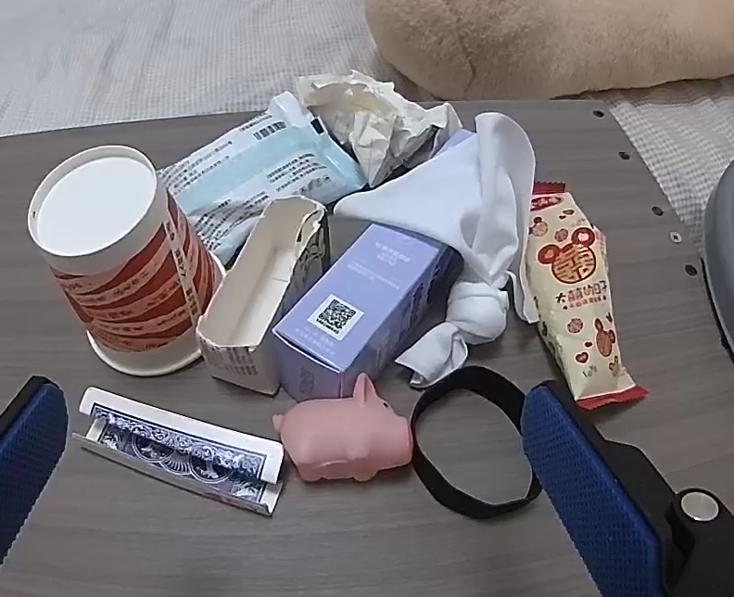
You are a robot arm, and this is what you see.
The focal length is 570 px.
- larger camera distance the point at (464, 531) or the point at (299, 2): The point at (299, 2)
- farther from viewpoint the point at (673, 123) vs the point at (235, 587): The point at (673, 123)
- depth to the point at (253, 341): 21 cm
